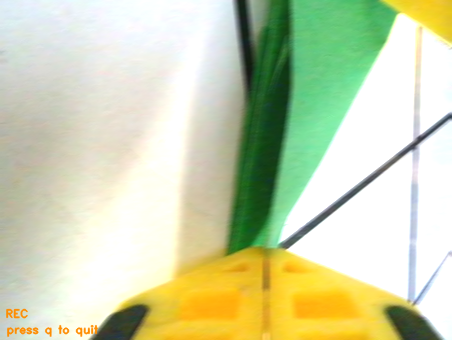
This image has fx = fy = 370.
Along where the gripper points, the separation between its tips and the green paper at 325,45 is 2.5cm.
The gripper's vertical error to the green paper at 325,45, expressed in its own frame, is 5.0cm up.
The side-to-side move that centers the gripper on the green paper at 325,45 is 1.5cm right.
